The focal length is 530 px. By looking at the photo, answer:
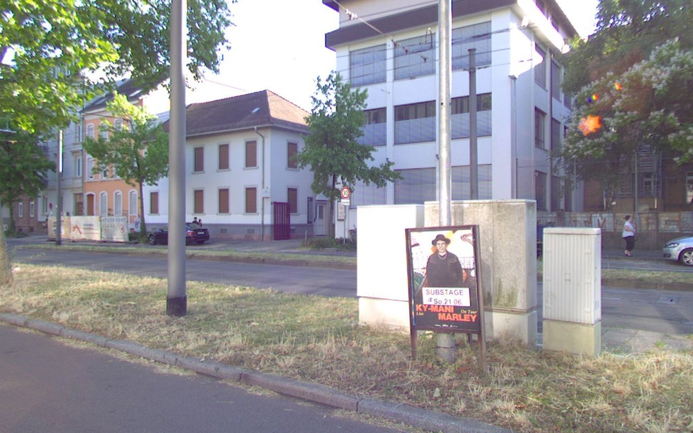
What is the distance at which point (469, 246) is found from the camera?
174 inches

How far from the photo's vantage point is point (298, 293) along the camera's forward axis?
11519 mm

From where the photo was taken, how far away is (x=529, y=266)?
5233 millimetres

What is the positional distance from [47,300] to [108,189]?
43.2m

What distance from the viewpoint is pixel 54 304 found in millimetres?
8013

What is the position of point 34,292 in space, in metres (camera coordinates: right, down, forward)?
(-5.31, 1.26, 8.95)

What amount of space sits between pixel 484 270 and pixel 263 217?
3348 centimetres

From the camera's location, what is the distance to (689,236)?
1936 cm

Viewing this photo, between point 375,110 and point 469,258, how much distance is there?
28664 mm

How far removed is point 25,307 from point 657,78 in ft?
75.3

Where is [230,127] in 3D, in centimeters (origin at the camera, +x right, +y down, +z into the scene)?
(-849, -635, 3856)

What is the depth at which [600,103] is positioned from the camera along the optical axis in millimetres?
23590

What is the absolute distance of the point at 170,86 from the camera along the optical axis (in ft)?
23.1

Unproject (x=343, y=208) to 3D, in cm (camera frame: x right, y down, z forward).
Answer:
(-18, -50, 3328)

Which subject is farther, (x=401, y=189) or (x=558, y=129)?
(x=558, y=129)

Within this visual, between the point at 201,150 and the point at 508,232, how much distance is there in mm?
38217

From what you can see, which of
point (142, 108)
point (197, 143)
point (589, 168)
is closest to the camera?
point (589, 168)

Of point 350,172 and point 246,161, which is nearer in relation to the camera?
point 350,172

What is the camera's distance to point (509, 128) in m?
27.5

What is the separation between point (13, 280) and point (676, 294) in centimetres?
1327

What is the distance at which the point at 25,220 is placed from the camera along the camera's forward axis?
5680 cm

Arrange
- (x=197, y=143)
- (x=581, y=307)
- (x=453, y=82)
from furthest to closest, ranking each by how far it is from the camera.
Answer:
1. (x=197, y=143)
2. (x=581, y=307)
3. (x=453, y=82)

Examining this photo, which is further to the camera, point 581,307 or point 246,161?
point 246,161
